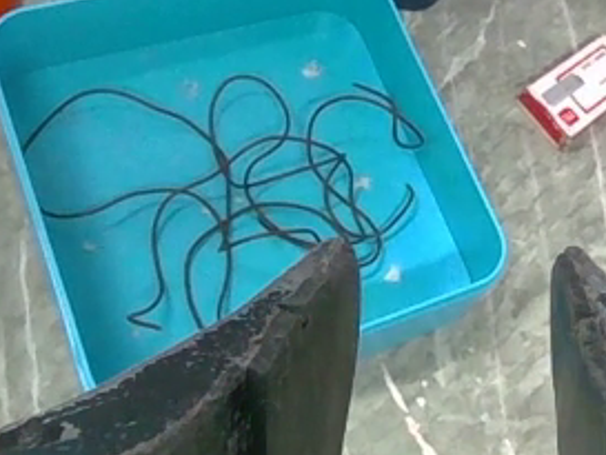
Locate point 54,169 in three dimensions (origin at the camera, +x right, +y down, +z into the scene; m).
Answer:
(-0.110, -0.028, 0.465)

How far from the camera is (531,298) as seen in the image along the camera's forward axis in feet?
1.574

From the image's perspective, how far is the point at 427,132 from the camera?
1.534 ft

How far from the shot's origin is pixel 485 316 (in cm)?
47.3

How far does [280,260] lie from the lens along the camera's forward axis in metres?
0.465

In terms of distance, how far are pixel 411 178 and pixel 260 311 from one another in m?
0.382

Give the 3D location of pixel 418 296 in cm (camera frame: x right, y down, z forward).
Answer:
(5.8, 3.3, 46.9)

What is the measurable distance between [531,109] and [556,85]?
0.019m

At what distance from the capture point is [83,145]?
1.547 feet

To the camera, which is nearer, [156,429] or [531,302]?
[156,429]

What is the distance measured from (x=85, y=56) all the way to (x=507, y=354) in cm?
25.0

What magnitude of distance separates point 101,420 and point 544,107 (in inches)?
17.80

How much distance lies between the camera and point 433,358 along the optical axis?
461 millimetres

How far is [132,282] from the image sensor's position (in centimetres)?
45.1

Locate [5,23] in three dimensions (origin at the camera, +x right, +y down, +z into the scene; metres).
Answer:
(-0.123, -0.088, 0.431)

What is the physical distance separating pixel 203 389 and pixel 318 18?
0.443m

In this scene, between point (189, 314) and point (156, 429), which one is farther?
point (189, 314)

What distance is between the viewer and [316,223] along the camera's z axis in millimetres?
475

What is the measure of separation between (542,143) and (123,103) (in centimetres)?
21.9

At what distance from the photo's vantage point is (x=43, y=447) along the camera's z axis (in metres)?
0.077
